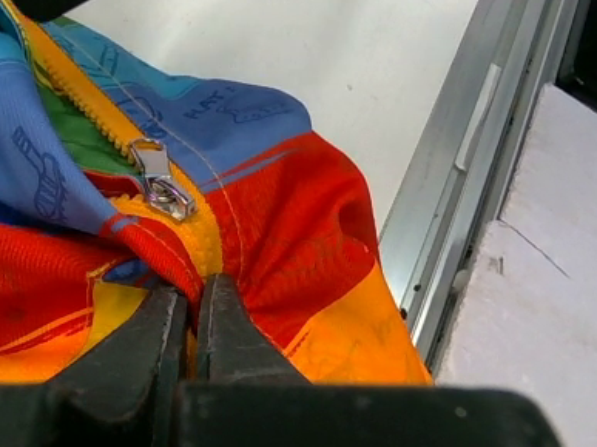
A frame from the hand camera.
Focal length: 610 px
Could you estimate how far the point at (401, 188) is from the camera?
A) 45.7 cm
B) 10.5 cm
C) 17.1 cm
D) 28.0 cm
D) 28.0 cm
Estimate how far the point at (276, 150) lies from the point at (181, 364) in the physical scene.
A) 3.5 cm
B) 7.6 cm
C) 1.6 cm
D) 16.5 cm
B) 7.6 cm
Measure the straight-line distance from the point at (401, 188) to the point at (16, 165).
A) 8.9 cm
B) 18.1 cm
B) 18.1 cm
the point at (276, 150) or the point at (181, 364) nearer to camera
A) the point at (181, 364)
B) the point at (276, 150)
A) the point at (181, 364)
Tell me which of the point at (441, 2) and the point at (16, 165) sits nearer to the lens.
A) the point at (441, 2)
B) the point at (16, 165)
B) the point at (16, 165)
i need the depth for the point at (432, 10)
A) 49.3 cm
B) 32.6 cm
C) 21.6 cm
B) 32.6 cm
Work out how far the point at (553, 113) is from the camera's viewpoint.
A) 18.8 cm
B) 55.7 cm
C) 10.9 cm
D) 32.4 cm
D) 32.4 cm
